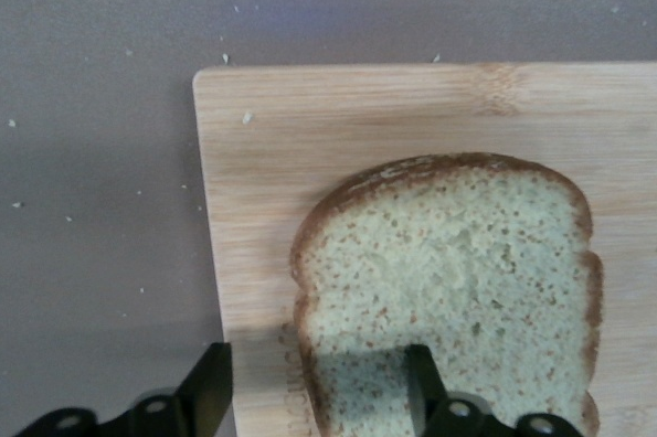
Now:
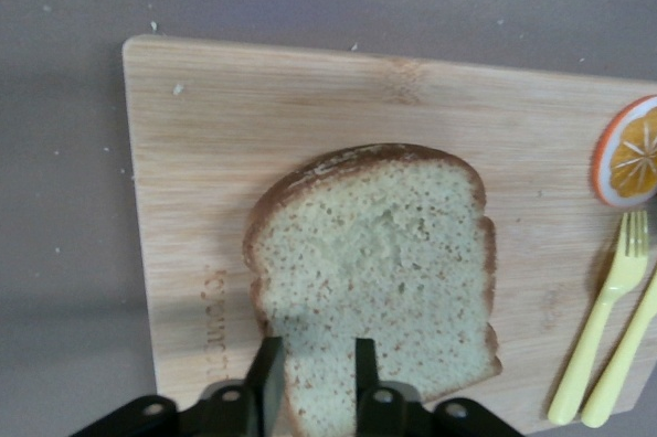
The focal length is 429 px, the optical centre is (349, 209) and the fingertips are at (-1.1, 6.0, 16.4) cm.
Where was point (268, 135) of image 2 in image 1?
[344, 160]
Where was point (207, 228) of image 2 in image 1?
[282, 266]
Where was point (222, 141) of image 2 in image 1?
[295, 171]
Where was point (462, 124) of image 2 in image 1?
[573, 133]
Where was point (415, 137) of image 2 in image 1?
[514, 152]
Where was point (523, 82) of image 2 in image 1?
[653, 76]
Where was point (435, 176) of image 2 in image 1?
[528, 192]
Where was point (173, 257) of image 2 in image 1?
[250, 298]
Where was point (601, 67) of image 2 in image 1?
out of view
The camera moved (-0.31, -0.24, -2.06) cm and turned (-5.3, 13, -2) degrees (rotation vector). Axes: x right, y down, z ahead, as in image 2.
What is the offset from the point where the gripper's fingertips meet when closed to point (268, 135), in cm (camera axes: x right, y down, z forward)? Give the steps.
Same point in image 1: (344, 160)
Lens distortion: small
With the camera's turn undone = (344, 160) rotated by (5.3, -13, 2) degrees = (246, 115)
Parallax in x = 246 - 268 = -22 px
Pixels from centre = 246 - 349 = -103 px
Depth = (focal length * move right - pixels from centre * move ahead) / parallax = (429 * (-0.31) - (-103) * (-2.06)) / (-22) = (-132.99 - 212.18) / (-22) = -345.17 / (-22) = 15.7 cm
Right of the camera = (x - centre x) * depth / focal length = (268 - 349) * 15.7 / 429 = -3.0 cm
Down from the camera = (y - centre y) * depth / focal length = (135 - 209) * 15.7 / 429 = -2.7 cm
From the fingertips = (right, down, depth) - fingertips = (-3.0, -2.7, 15.7) - (-1.1, 6.0, 16.4) = (-1.9, -8.7, -0.7) cm
Between the fingers? no
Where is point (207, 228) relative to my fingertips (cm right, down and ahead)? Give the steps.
Same point in image 1: (282, 266)
Lens distortion: small
With the camera's turn undone = (282, 266) rotated by (5.3, -13, 2) degrees = (176, 224)
Parallax in x = 176 - 207 = -31 px
Pixels from centre = 176 - 349 = -173 px
Depth = (focal length * move right - pixels from centre * move ahead) / parallax = (429 * (-0.31) - (-173) * (-2.06)) / (-31) = (-132.99 - 356.38) / (-31) = -489.37 / (-31) = 15.8 cm
Right of the camera = (x - centre x) * depth / focal length = (207 - 349) * 15.8 / 429 = -5.2 cm
Down from the camera = (y - centre y) * depth / focal length = (228 - 209) * 15.8 / 429 = 0.7 cm
From the fingertips = (right, down, depth) - fingertips = (-5.2, 0.7, 15.8) - (-1.1, 6.0, 16.4) = (-4.1, -5.3, -0.6) cm
Between the fingers? no
